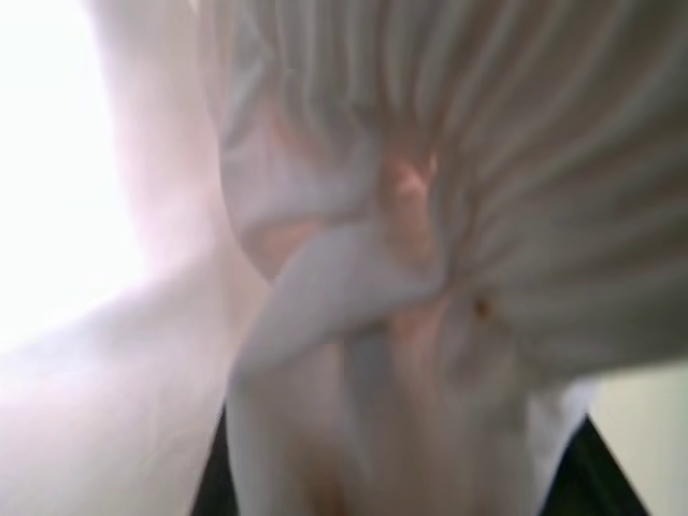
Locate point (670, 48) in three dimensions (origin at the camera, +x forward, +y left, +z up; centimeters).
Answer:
(9.6, -7.6, 4.8)

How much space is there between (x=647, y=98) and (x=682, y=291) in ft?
0.152

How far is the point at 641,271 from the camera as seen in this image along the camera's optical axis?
0.329 feet

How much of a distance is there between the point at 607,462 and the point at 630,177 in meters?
0.073

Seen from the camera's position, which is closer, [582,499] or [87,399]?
[582,499]

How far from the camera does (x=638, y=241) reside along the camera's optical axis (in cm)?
10.2

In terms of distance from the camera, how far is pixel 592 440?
67mm

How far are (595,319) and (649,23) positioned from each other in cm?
7.0

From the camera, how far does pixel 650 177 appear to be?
103 mm

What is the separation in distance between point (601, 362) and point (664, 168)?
0.164ft

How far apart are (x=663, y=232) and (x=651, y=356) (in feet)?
0.097

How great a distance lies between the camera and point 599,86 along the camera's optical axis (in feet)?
0.345

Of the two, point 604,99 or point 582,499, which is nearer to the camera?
point 582,499

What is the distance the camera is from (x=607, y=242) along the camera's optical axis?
0.342 feet

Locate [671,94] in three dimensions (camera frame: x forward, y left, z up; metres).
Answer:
(0.097, -0.077, 0.038)

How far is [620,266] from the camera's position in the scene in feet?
0.337

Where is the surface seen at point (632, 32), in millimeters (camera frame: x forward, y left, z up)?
(99, -69, 53)

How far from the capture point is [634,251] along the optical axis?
0.102m

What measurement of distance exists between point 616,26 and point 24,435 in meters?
0.195

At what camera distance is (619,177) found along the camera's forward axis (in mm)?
105
